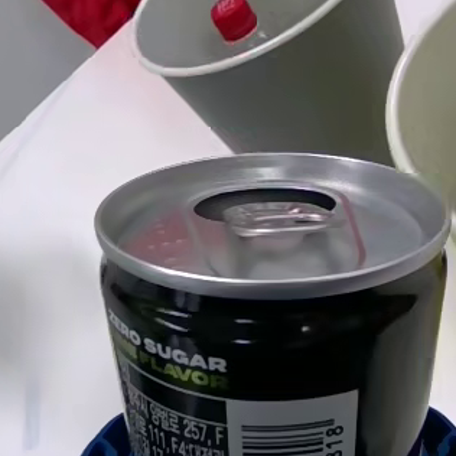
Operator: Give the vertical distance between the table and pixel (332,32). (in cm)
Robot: Roughly 21 cm.
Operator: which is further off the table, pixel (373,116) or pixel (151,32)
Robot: Pixel (151,32).
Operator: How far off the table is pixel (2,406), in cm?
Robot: Roughly 0 cm.
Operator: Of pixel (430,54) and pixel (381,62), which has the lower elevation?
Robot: Pixel (381,62).
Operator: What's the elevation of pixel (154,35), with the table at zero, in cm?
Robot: Roughly 21 cm.
